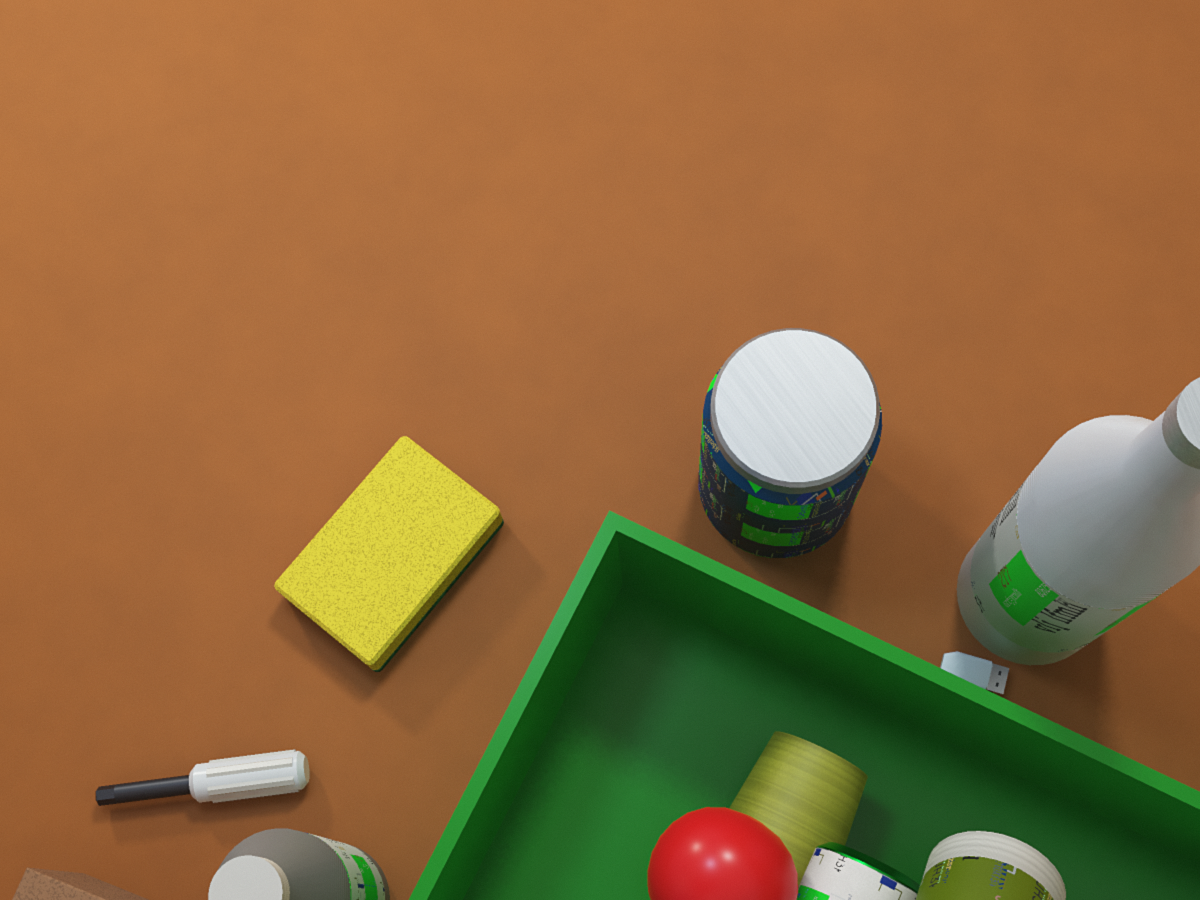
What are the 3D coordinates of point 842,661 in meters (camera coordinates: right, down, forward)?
(0.116, 0.101, 0.754)

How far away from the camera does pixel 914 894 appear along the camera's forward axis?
69.1 cm

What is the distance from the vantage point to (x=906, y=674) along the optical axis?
0.71m

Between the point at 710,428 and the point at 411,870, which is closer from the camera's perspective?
the point at 710,428

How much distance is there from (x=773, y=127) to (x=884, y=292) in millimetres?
120

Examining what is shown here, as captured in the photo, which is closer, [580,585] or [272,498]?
[580,585]

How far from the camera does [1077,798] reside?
2.573 ft

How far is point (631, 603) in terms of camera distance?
83.6 cm

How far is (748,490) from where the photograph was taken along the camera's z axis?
735 mm

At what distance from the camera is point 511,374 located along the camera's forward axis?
0.88 metres

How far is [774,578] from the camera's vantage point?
0.84 m

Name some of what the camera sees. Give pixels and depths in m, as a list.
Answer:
- jar [787,441]: 0.721 m
- sponge [390,553]: 0.825 m

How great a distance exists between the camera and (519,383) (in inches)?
34.57

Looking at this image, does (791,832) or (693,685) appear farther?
(693,685)

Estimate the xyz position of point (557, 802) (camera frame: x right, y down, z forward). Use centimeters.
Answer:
(-2.2, 18.1, 80.7)

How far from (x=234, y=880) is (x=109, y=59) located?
0.54 m

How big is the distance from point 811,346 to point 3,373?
465 mm

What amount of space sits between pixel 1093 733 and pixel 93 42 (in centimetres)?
69.9
